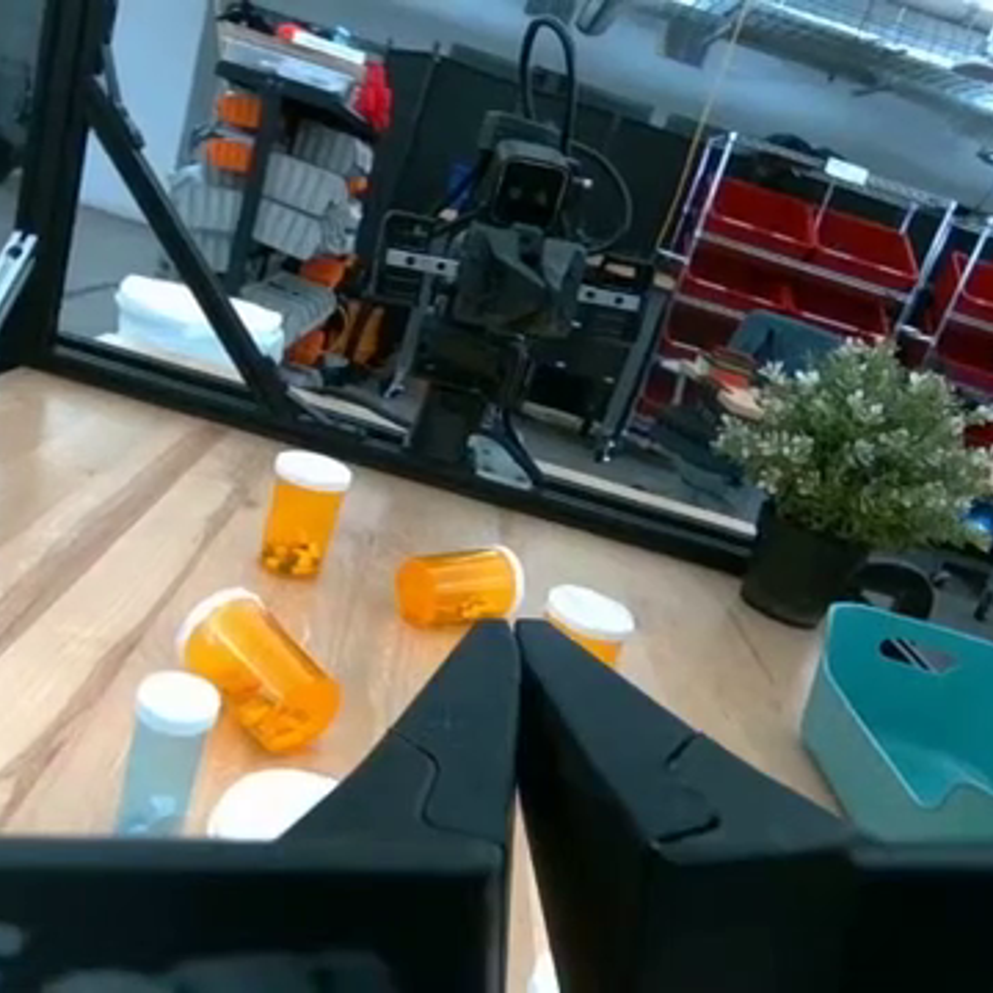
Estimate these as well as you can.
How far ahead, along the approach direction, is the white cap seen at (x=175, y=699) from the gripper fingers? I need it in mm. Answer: 151
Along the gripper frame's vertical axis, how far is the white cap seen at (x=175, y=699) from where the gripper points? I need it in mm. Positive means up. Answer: -105
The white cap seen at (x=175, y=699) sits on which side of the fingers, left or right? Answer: left
